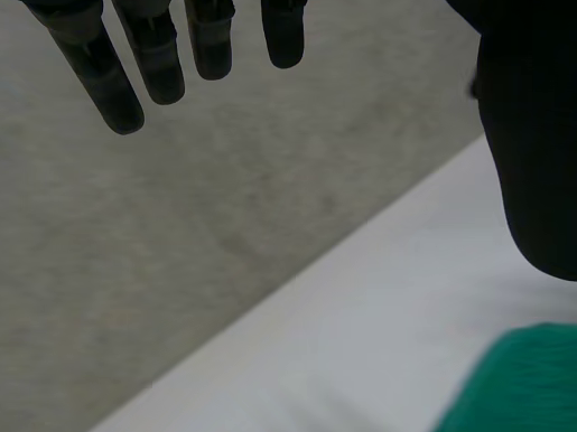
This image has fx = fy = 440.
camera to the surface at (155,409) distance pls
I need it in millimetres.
Estimated at 565 millimetres.
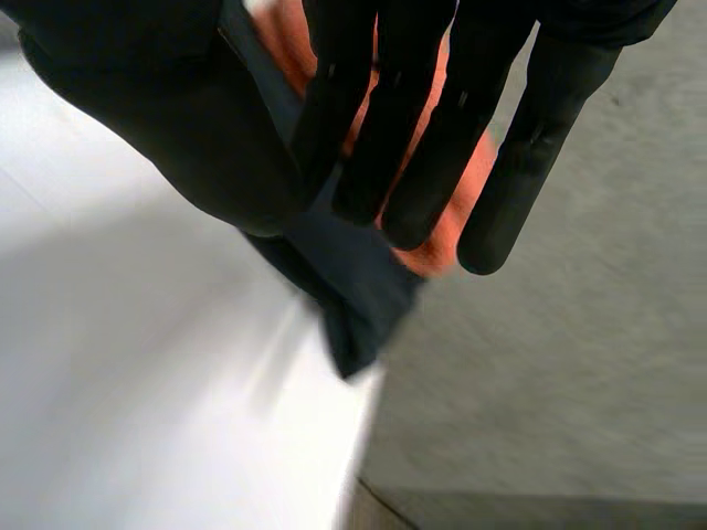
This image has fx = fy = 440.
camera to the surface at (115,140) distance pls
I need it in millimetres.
Estimated at 210 millimetres.
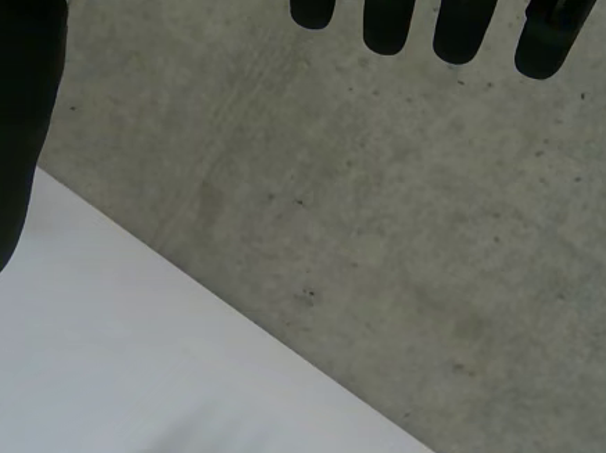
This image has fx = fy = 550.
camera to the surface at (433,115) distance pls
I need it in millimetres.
Estimated at 655 millimetres.
